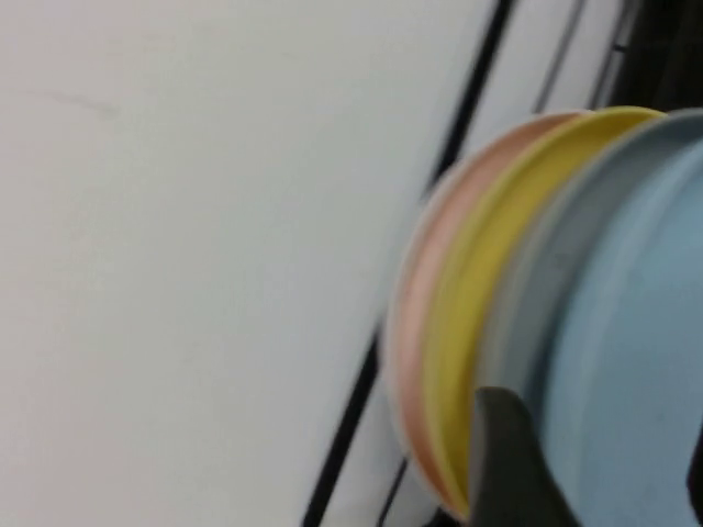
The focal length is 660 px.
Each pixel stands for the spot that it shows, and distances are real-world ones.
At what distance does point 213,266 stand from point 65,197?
2.79 inches

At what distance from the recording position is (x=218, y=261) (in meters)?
0.311

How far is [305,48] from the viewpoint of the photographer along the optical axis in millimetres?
315

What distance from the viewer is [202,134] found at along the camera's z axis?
0.968 feet

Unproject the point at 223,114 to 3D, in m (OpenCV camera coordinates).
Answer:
(-0.056, -0.071, 0.298)

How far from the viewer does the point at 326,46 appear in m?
0.321

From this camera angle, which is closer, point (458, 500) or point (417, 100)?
point (458, 500)

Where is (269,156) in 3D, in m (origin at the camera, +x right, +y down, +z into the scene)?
(-0.037, -0.055, 0.315)

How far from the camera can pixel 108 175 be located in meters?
0.277

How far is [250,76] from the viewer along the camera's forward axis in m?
0.302

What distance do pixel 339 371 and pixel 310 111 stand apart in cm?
13.7

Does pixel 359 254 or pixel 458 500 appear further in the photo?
pixel 359 254

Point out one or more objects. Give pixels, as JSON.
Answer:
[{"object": "blue plate", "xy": [637, 329]}]

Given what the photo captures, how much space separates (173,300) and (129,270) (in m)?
0.025

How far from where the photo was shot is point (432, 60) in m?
0.355

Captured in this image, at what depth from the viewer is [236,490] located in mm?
333

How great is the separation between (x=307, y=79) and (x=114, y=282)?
13.0 cm

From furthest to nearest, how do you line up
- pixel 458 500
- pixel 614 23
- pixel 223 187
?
1. pixel 614 23
2. pixel 223 187
3. pixel 458 500
